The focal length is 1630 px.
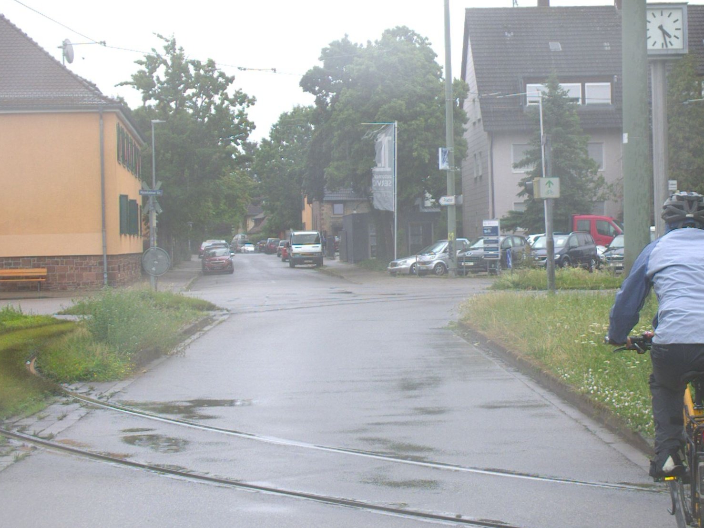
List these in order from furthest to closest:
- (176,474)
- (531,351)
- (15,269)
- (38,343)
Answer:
(15,269), (38,343), (531,351), (176,474)

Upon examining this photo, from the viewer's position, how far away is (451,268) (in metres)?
68.3

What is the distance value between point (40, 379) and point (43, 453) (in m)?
5.81

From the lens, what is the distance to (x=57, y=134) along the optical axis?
197 ft

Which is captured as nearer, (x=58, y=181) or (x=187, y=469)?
(x=187, y=469)

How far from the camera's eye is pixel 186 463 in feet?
37.5

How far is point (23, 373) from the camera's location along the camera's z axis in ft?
60.3

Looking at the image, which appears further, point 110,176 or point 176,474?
point 110,176

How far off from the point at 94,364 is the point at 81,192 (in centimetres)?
4192

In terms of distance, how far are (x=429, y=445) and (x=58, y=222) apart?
49612 millimetres

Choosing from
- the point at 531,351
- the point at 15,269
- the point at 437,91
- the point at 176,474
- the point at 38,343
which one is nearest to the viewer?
the point at 176,474

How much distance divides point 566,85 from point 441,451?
65.9m

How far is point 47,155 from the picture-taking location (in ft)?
197

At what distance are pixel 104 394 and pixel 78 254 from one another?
44404 millimetres

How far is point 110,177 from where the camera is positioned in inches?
2377

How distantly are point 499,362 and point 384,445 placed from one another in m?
8.53

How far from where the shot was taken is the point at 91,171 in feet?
198

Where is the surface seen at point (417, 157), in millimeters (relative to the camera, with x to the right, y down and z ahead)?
(3095, -4996, 77410)

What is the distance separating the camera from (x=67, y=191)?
60.3m

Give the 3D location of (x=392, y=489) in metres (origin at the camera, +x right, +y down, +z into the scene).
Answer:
(0.24, 1.35, 9.86)

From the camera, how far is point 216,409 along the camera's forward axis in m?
15.0

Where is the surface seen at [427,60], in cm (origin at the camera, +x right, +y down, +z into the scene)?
(366, -972, 7860)

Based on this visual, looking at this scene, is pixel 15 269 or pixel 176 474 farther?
pixel 15 269
